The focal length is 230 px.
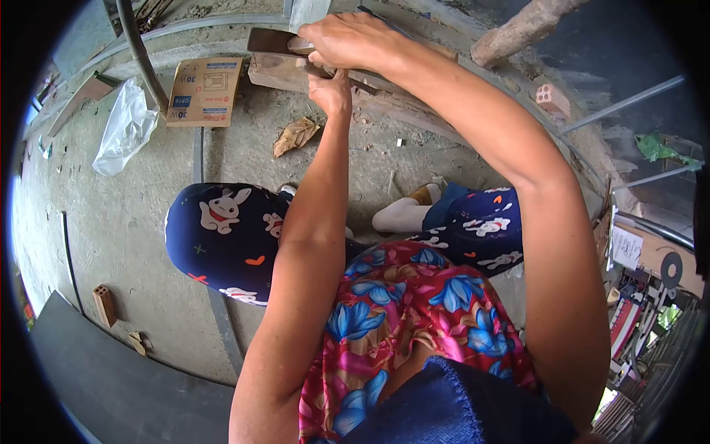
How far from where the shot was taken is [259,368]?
0.483 feet

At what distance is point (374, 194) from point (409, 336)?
0.46 metres

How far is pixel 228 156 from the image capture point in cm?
50.3

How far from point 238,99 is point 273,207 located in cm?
41.8

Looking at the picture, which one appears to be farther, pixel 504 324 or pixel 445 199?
pixel 445 199

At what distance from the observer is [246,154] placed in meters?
0.52

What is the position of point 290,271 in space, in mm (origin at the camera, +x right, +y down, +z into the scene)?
(-75, 50, 228)

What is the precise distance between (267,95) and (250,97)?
0.04 meters

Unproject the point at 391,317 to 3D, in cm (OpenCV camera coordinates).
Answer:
(2.9, 9.3, 21.1)

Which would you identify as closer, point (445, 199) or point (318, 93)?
point (318, 93)

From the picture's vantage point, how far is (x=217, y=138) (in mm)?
484

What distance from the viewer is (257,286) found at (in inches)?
9.83

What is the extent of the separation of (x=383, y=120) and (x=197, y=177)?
1.691 ft

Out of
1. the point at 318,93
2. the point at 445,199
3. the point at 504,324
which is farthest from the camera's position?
the point at 445,199

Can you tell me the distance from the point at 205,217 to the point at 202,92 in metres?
0.43

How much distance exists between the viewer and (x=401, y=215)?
1.809ft

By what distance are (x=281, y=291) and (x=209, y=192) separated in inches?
5.11

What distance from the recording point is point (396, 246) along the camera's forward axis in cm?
37.2

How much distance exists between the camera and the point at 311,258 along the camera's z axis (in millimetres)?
241

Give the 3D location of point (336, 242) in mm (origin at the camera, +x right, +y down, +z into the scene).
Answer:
(-32, 23, 279)

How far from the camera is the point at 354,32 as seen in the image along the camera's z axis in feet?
0.54

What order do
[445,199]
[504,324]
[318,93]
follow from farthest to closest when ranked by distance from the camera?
[445,199], [318,93], [504,324]
